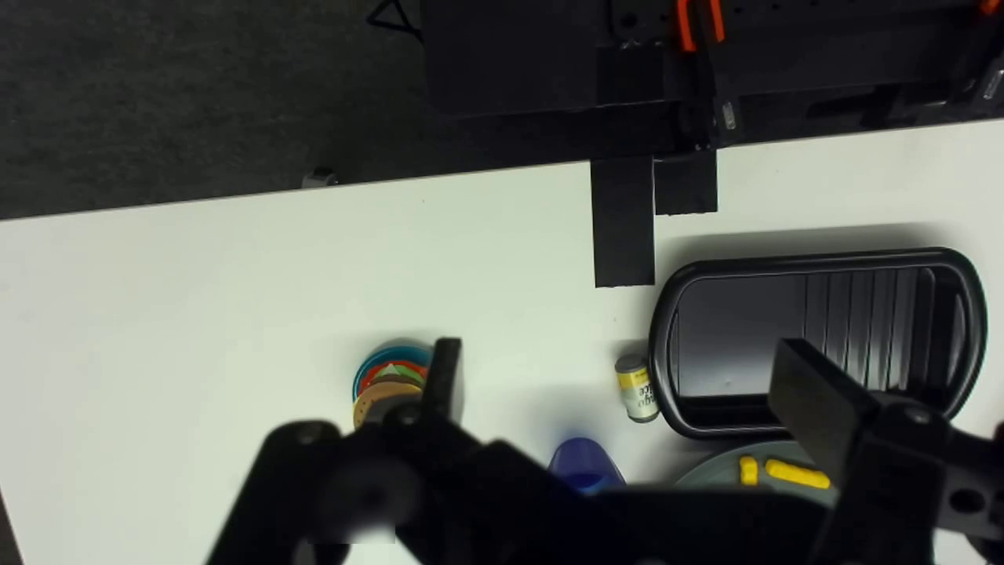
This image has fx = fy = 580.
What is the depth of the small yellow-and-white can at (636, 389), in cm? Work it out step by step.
True size ~ 6.0 cm
Endpoints: (627, 353), (644, 422)
Apparent size = sqrt((644 - 627)**2 + (422 - 353)**2) = 71 px
Depth = focal length * true size / apparent size = 580 * 6.0 / 71 = 49.0 cm
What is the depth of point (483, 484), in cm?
8.9
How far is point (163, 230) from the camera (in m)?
0.51
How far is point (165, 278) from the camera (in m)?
0.52
